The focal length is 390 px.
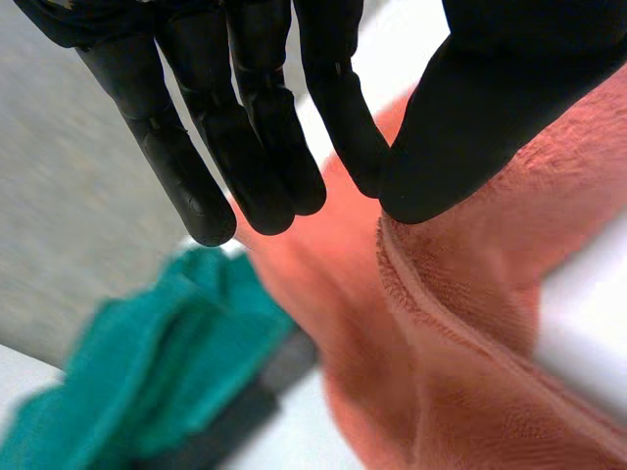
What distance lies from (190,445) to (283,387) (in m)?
0.066

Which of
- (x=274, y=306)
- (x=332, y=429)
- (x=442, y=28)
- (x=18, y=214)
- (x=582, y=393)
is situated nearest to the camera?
(x=582, y=393)

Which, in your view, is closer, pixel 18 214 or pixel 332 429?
pixel 332 429

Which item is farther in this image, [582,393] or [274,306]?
[274,306]

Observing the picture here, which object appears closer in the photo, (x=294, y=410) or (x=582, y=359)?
(x=582, y=359)

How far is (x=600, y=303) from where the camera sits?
0.173m

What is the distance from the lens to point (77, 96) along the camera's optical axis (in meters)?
0.552

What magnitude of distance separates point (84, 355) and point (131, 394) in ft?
0.196

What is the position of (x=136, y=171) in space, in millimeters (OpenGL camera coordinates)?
(-284, 106, -611)

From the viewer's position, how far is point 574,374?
0.531 feet

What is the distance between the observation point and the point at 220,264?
0.338 metres

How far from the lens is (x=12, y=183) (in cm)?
54.3

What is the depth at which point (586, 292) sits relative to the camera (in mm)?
179

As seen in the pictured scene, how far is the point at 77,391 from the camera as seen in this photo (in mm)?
232

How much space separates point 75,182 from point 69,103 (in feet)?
0.375

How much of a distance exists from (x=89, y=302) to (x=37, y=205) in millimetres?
171

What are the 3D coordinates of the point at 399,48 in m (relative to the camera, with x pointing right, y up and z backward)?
(0.116, 0.260, -0.522)

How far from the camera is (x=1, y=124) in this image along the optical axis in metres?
0.521

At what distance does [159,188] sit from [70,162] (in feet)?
0.425

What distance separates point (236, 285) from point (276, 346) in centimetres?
7.9

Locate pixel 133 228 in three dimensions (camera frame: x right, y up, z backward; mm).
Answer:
(-297, 16, -630)

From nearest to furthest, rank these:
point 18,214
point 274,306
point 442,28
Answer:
point 274,306
point 442,28
point 18,214

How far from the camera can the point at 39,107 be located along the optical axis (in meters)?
0.535
